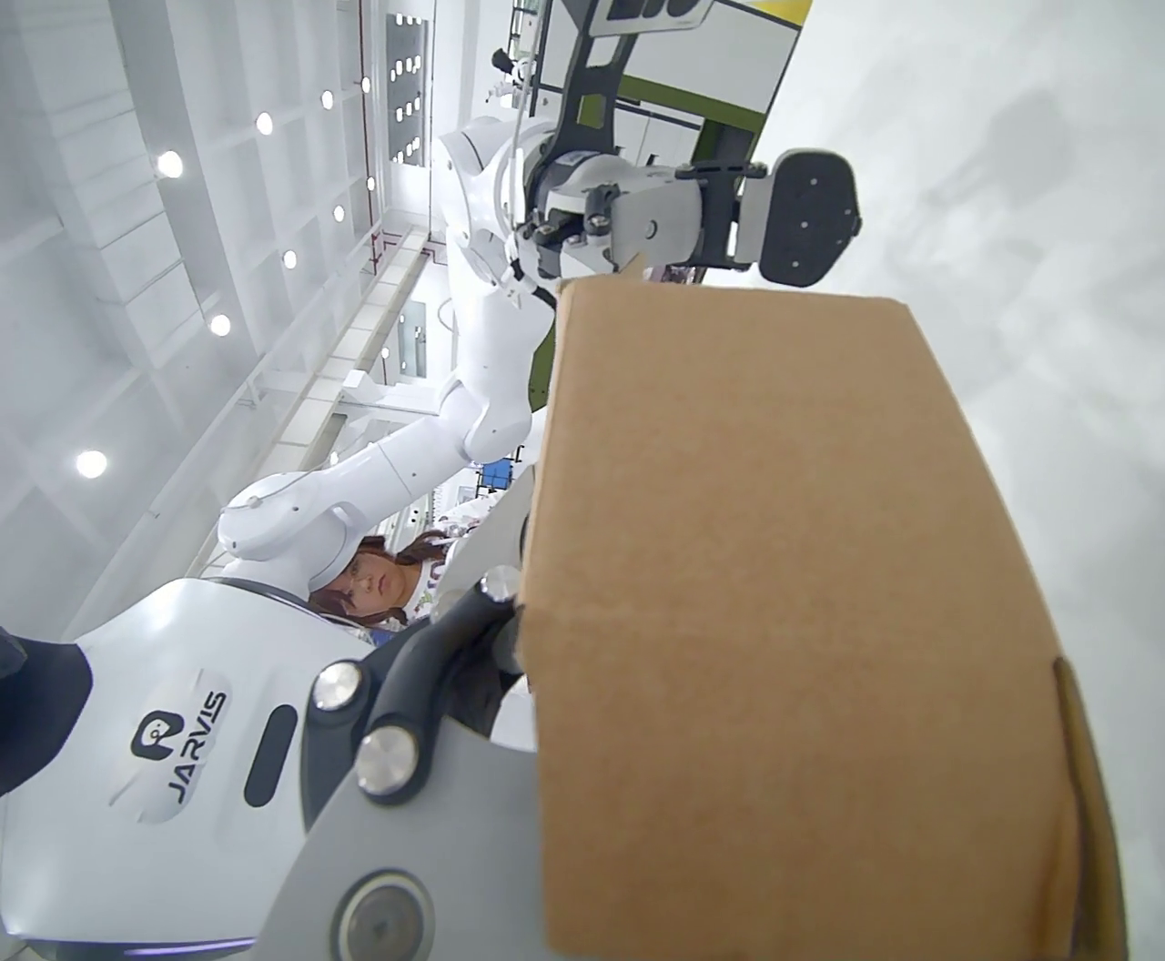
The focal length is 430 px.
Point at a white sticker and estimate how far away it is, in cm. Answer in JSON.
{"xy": [167, 749], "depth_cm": 27.5}
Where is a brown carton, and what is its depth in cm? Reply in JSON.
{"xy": [815, 732], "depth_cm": 5.2}
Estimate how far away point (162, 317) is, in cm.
402.1
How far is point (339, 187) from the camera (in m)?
5.906
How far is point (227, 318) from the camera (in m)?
4.796
